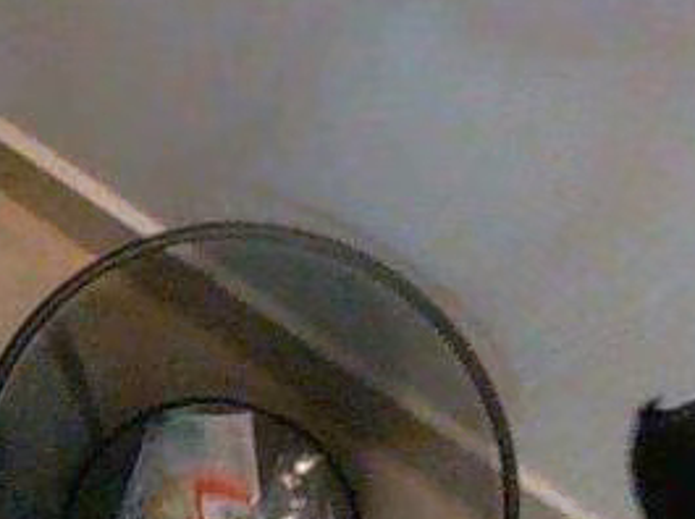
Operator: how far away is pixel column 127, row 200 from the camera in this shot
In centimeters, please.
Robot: 66.1 centimeters
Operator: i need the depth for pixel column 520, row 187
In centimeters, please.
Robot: 42.1 centimeters
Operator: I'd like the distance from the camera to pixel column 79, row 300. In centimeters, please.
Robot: 53.7 centimeters
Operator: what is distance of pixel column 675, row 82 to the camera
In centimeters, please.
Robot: 34.1 centimeters
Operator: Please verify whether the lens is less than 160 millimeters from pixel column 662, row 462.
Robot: yes
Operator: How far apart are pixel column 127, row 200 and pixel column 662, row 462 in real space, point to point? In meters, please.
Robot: 0.591 meters
